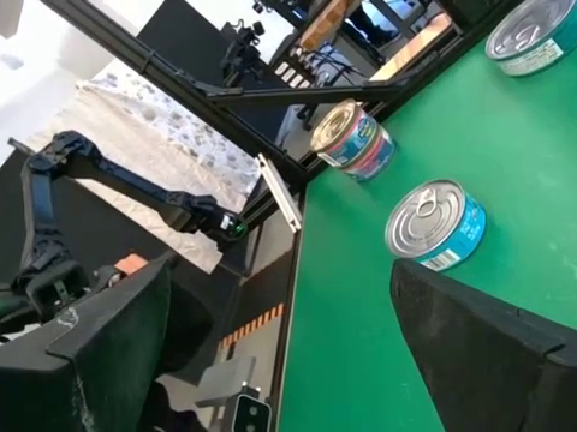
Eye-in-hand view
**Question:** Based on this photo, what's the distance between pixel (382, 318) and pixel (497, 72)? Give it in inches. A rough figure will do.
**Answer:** 12 inches

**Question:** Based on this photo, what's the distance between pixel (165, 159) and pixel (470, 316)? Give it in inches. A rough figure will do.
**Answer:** 127 inches

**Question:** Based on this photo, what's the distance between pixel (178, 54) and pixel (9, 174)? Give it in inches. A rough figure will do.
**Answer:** 51 inches

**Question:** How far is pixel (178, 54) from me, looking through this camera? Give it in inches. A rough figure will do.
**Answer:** 81 inches

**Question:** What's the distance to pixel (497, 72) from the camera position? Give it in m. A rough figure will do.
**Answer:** 0.46 metres

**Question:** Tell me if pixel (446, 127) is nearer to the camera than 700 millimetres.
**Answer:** yes

